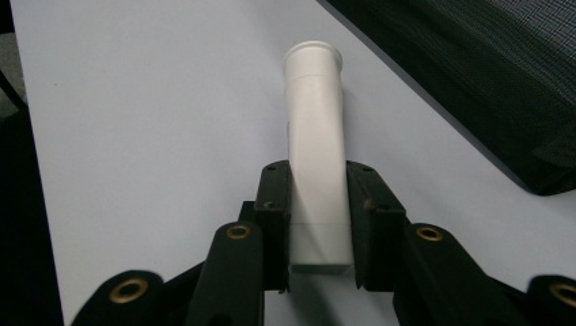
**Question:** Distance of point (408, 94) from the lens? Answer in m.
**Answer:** I'd say 0.14 metres.

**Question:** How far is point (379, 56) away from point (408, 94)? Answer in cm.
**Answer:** It comes to 3 centimetres.

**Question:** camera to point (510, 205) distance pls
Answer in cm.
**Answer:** 11 centimetres.

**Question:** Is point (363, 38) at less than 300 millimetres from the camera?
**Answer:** yes

